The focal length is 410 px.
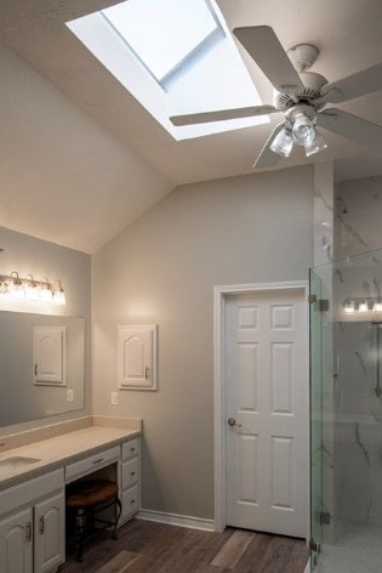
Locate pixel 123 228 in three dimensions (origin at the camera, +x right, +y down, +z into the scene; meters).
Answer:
(-0.63, -0.51, 3.97)

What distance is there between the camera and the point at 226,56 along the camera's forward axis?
268 centimetres

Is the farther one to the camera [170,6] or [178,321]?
[178,321]

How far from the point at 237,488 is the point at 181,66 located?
3166 millimetres

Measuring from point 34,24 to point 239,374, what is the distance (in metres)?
2.61

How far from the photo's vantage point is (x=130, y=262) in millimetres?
3927

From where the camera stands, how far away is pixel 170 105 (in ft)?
9.33

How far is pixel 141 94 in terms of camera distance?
2592 millimetres

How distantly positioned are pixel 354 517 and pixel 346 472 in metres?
0.34

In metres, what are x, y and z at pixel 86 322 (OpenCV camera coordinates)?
(-1.01, 0.37, 3.97)

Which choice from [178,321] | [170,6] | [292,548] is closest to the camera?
[170,6]

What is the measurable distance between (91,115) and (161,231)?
126 centimetres

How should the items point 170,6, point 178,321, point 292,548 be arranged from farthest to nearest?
point 178,321, point 292,548, point 170,6

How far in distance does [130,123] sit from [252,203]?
119 cm

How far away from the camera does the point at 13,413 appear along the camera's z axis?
3.06 meters

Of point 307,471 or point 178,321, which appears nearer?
point 307,471

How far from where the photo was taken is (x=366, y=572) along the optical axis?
2.42m

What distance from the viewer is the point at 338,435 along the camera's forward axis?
9.34ft

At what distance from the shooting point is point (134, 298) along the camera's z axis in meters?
3.86

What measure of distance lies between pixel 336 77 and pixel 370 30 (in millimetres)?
338

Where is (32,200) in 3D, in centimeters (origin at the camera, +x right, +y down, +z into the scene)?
(-114, -59, 310)

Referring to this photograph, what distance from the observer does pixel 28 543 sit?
7.78 ft
